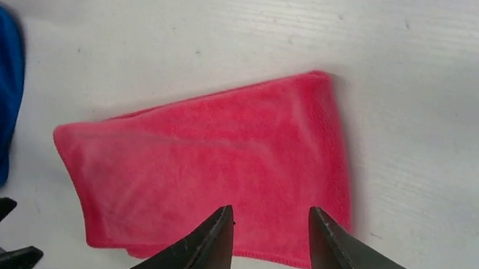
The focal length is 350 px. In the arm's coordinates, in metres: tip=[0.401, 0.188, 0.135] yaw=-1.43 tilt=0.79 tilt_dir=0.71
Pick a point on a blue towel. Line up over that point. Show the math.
Blue towel: pixel (2, 58)
Where the gripper would land: (354, 161)
Gap right in the image ≈ -0.425 m
Gap up in the image ≈ 0.086 m
Image right, in the arm's axes = (cos(yaw), sin(yaw)) = (cos(-1.43), sin(-1.43)) = (0.140, -0.990)
Image up, in the arm's axes = (-sin(yaw), cos(yaw)) = (0.990, 0.140)
Move = gap right · image right + gap up · image up = -0.425 · (0.140, -0.990) + 0.086 · (0.990, 0.140) = (0.026, 0.433) m
Goal = tip + move = (0.401, 0.188) + (0.026, 0.433) = (0.427, 0.621) m
Length of the move = √(0.026² + 0.433²) = 0.434 m
Lined up to begin with (within 0.02 m)? 0.434 ≥ 0.02, so no
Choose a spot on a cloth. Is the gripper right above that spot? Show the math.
Cloth: pixel (259, 149)
Where the gripper would land: (354, 161)
Gap right in the image ≈ -0.075 m
Gap up in the image ≈ 0.004 m
Image right, in the arm's axes = (cos(yaw), sin(yaw)) = (cos(-1.43), sin(-1.43)) = (0.140, -0.990)
Image up, in the arm's axes = (-sin(yaw), cos(yaw)) = (0.990, 0.140)
Move = gap right · image right + gap up · image up = -0.075 · (0.140, -0.990) + 0.004 · (0.990, 0.140) = (-0.007, 0.075) m
Goal = tip + move = (0.401, 0.188) + (-0.007, 0.075) = (0.394, 0.263) m
Length of the move = √((-0.007)² + 0.075²) = 0.075 m
Lined up (within 0.02 m)? 0.075 ≥ 0.02, so no
